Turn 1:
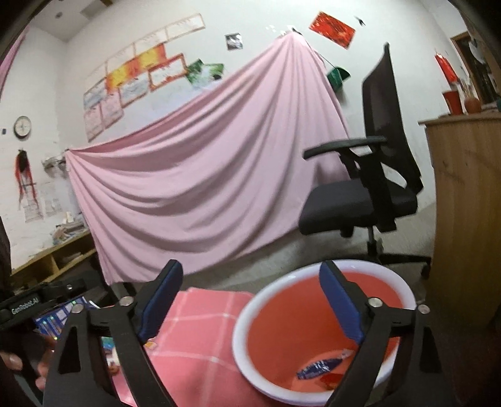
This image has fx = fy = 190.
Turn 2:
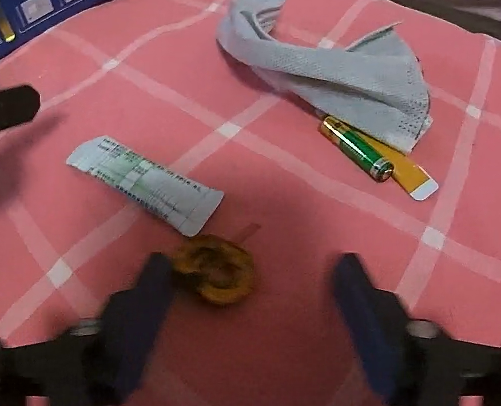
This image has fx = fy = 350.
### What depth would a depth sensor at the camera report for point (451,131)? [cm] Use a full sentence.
Seen from the camera, point (451,131) lies at a depth of 16.0 cm.

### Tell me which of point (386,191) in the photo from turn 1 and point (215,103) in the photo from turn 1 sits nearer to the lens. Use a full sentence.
Between point (386,191) in the photo from turn 1 and point (215,103) in the photo from turn 1, the one closer to the camera is point (386,191) in the photo from turn 1.

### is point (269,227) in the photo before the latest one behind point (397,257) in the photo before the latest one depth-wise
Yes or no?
Yes

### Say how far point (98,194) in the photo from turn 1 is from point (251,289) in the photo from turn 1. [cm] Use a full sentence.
The segment joining point (98,194) in the photo from turn 1 and point (251,289) in the photo from turn 1 has a length of 120.4 cm.

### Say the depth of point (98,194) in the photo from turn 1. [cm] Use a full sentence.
The distance from the camera to point (98,194) in the photo from turn 1 is 100.3 cm.

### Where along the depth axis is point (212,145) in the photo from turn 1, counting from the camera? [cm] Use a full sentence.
From where the picture was taken, point (212,145) in the photo from turn 1 is about 101.4 cm away.

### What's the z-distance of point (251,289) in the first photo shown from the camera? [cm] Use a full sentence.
Measured from the camera, point (251,289) in the first photo shown is 114.2 cm away.

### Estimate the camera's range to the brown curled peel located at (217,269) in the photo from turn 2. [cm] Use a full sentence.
The distance between the lens and the brown curled peel located at (217,269) in the photo from turn 2 is 12.1 cm.

